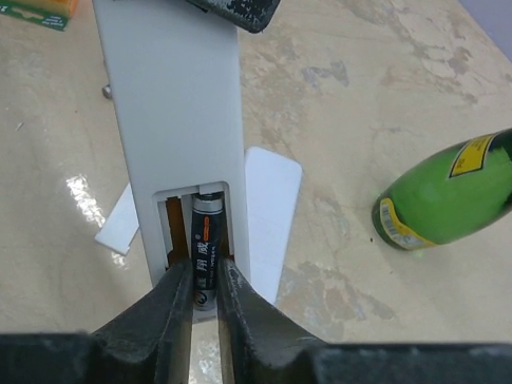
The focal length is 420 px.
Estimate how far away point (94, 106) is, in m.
0.351
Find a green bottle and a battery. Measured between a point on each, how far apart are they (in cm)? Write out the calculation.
Green bottle: at (472, 183), depth: about 28.0 cm
Battery: at (207, 205), depth: about 12.9 cm
Gap in the image plane: about 18.1 cm
Depth gap = 28.0 - 12.9 = 15.1 cm
Distance = sqrt(gap in the image plane^2 + depth gap^2) = sqrt(18.1^2 + 15.1^2) = 23.6 cm
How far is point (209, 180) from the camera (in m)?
0.125
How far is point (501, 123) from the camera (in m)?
0.469
